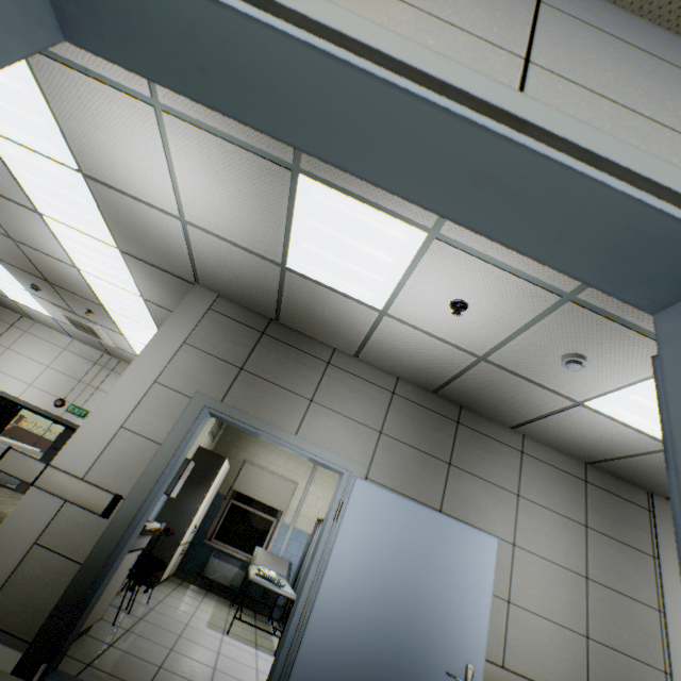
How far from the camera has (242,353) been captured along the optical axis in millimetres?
3689

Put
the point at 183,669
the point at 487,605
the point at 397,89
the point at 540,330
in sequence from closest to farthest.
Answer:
the point at 397,89 < the point at 540,330 < the point at 487,605 < the point at 183,669

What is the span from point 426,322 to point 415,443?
142cm

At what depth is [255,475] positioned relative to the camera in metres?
7.68

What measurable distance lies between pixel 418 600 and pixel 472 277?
2.69m

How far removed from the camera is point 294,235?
8.98 ft

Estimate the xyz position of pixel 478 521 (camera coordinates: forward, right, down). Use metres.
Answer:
(3.44, 1.39, 1.83)

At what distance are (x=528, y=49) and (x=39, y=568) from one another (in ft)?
13.2

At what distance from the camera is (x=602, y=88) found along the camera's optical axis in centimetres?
81

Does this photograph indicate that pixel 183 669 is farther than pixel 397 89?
Yes

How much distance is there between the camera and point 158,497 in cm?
299

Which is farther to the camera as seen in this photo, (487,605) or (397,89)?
(487,605)

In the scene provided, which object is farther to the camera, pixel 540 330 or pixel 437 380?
pixel 437 380

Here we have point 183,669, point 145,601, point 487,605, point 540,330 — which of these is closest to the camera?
point 540,330

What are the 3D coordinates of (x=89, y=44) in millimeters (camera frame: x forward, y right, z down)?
(746, -549, -649)

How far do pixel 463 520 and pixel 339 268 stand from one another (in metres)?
2.76

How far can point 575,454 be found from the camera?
3945mm

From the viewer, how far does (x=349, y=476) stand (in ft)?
10.9

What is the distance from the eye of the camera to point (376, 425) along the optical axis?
3662 mm

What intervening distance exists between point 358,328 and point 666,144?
2.79 m

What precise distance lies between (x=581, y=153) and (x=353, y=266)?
220cm

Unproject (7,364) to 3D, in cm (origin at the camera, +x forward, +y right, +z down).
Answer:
(764, -746, 54)

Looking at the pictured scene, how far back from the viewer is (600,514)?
148 inches
